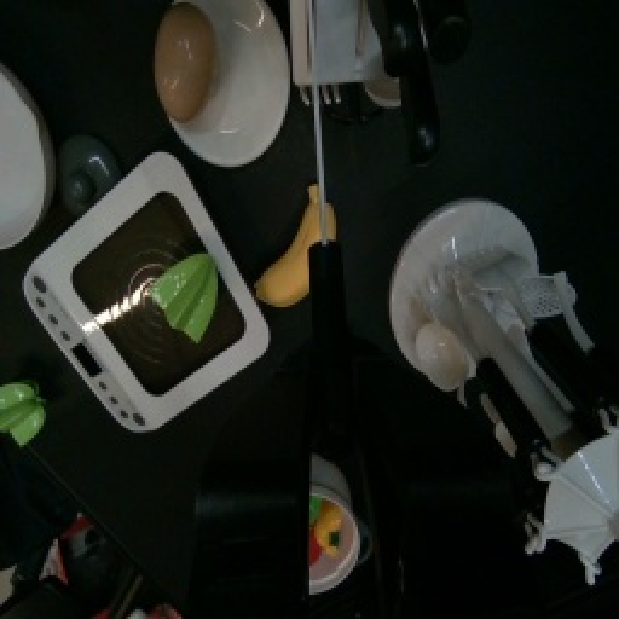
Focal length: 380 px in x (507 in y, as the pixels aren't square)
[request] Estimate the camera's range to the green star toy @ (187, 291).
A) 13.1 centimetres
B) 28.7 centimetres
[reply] B
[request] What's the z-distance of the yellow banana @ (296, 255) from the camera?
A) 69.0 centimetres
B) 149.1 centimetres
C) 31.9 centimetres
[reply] C
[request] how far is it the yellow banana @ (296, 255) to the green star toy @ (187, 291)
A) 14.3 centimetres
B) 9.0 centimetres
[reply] B
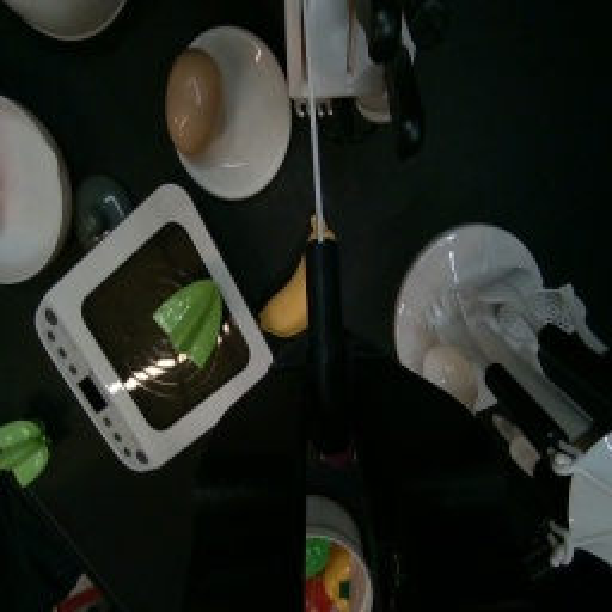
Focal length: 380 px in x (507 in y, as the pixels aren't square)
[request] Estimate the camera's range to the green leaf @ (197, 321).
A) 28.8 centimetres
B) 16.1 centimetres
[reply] A
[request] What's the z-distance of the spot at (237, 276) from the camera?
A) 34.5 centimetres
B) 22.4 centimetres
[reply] A
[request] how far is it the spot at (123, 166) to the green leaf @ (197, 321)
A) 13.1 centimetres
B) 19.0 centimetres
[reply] A
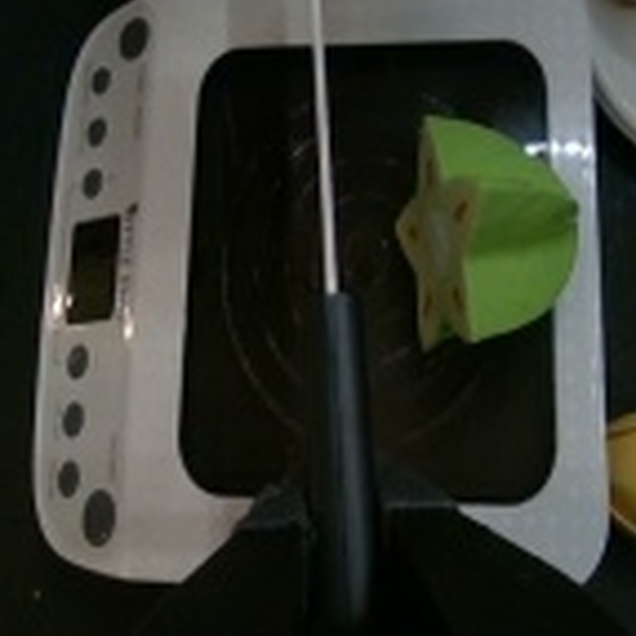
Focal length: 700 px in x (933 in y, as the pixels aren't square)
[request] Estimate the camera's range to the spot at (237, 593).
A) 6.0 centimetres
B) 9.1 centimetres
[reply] B
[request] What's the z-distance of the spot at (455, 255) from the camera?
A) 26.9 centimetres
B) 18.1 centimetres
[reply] B
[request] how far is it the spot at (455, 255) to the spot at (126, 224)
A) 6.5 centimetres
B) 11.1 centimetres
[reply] B
